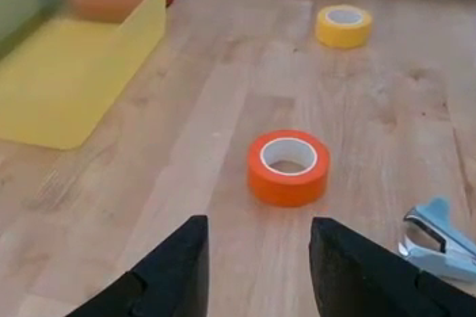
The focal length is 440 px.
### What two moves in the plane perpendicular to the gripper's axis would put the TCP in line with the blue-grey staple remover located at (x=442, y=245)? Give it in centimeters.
The gripper should go 13 centimeters to the right and 9 centimeters down.

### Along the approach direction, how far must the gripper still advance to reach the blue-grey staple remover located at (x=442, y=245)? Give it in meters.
Approximately 0.15 meters.

